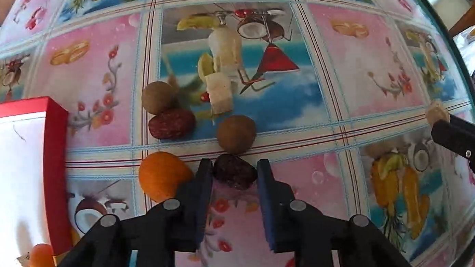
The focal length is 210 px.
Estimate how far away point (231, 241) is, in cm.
11.3
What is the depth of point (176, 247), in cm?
6.4
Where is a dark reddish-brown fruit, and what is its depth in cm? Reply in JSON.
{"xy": [175, 123], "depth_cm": 12.4}
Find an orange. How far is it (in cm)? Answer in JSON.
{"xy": [162, 172], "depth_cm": 10.6}
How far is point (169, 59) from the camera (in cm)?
15.5
